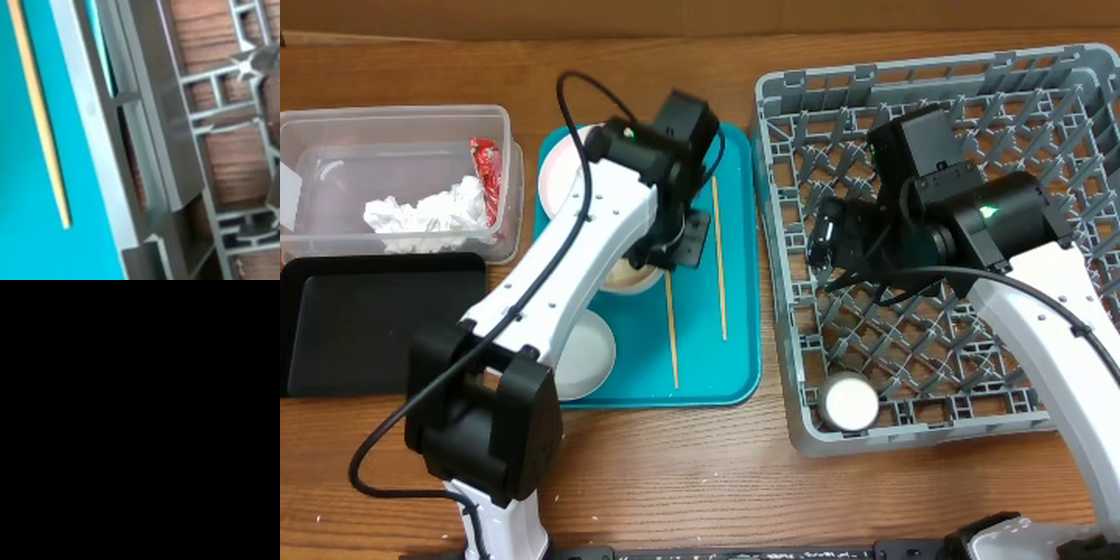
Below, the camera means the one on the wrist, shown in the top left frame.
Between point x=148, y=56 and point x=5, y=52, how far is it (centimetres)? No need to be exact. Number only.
11
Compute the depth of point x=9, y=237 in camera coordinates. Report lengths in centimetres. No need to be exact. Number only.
34
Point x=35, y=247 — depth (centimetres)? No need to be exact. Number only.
34
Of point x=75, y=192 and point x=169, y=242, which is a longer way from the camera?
point x=75, y=192
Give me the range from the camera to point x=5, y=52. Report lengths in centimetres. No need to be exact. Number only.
32
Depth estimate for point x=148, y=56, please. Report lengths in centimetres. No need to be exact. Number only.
25
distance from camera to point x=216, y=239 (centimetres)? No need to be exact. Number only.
28
